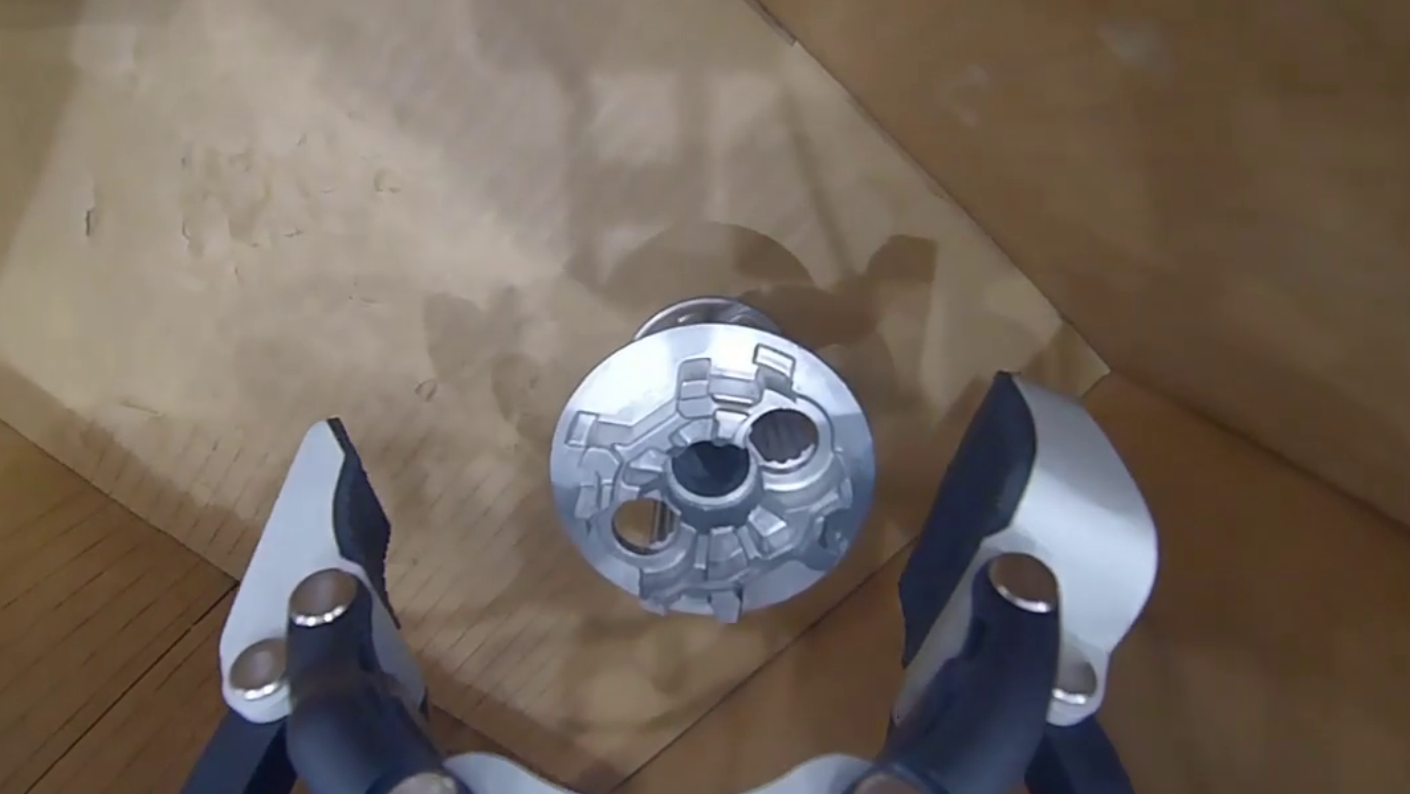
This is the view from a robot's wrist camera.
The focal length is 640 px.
Give me the width of the short metal cylinder at pixel 714,461, please. Use centimetres. Round it. Answer in JSON. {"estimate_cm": 5}
What's the depth to the short metal cylinder at pixel 714,461? Use centimetres. Round it. Answer in JSON. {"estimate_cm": 11}
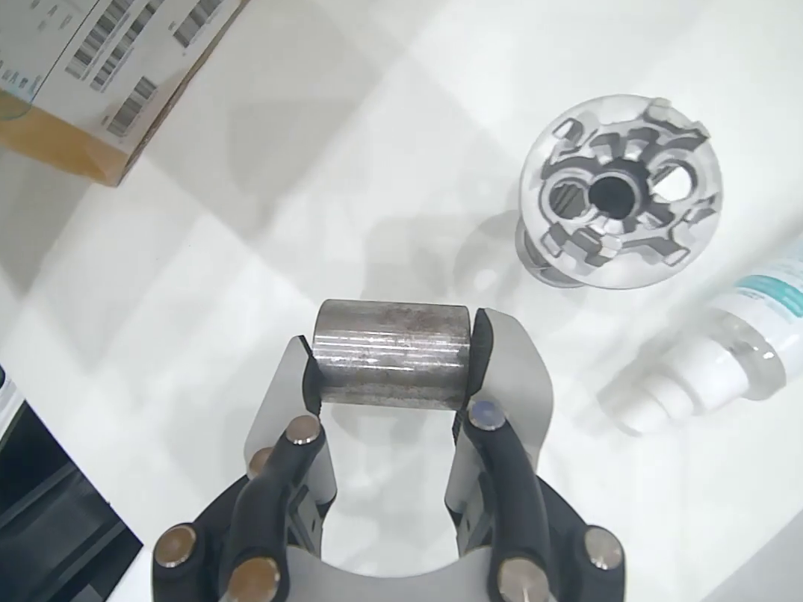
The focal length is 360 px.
Give me the width of the metal cylinder at pixel 377,354, please. Use centimetres. Round it. Answer in JSON. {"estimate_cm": 3}
What's the depth to the bottle at pixel 783,315? Use centimetres. Round it. Answer in JSON. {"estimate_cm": 11}
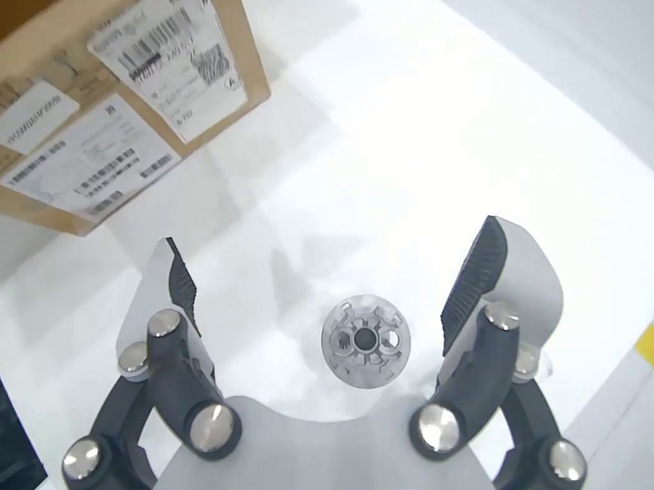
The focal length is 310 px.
Give me the width of the short grey steel cylinder at pixel 366,335, please. Use centimetres. Round it. Answer in JSON. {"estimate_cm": 6}
What's the depth to the short grey steel cylinder at pixel 366,335? Use centimetres. Round it. Answer in JSON. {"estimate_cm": 20}
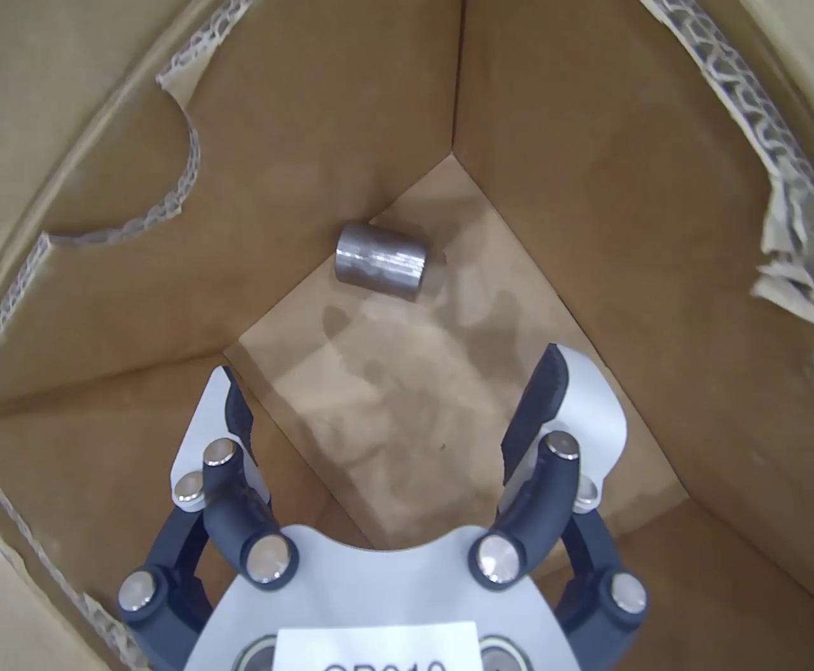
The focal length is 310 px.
Give me the width of the grey metal cylinder at pixel 374,257, please. Use centimetres. Round it. Answer in JSON. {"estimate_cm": 4}
What's the depth to the grey metal cylinder at pixel 374,257? Use centimetres. Round it. Answer in JSON. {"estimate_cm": 18}
